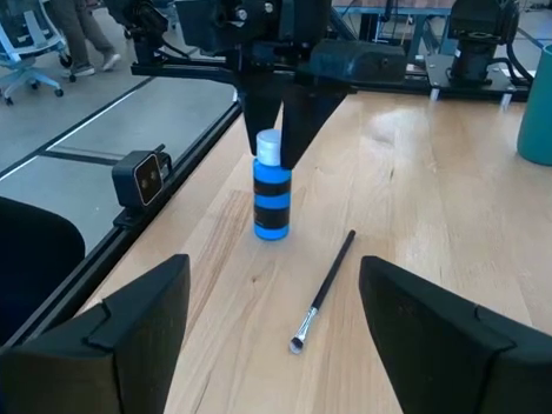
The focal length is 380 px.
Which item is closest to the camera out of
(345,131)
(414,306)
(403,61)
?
(414,306)

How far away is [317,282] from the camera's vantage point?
1.049 feet

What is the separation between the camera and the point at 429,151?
51.3cm

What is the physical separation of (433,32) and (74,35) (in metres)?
2.92

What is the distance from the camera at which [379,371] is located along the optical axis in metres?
0.26

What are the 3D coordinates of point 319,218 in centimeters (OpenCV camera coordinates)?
(4.3, 1.1, 39.0)

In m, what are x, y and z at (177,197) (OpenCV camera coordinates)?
(-0.111, -0.011, 0.419)

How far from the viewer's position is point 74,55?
3.32 metres

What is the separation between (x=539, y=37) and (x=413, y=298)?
5.45 metres

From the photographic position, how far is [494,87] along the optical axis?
25.47 inches

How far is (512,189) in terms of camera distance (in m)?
0.44

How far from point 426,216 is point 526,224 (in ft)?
0.30

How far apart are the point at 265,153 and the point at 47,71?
13.320ft

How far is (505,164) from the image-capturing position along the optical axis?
1.596ft

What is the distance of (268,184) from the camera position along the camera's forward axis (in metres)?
0.33

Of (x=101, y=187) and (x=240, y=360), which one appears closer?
(x=240, y=360)

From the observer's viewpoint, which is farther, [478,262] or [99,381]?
[478,262]

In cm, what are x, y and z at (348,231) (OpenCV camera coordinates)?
(6.9, 2.3, 37.6)

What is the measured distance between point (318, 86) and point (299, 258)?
151mm

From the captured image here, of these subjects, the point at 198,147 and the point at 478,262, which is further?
the point at 198,147

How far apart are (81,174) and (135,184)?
1.93 m

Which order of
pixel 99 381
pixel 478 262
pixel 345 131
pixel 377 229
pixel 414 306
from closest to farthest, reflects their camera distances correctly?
pixel 99 381, pixel 414 306, pixel 478 262, pixel 377 229, pixel 345 131

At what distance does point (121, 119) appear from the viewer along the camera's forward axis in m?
2.69
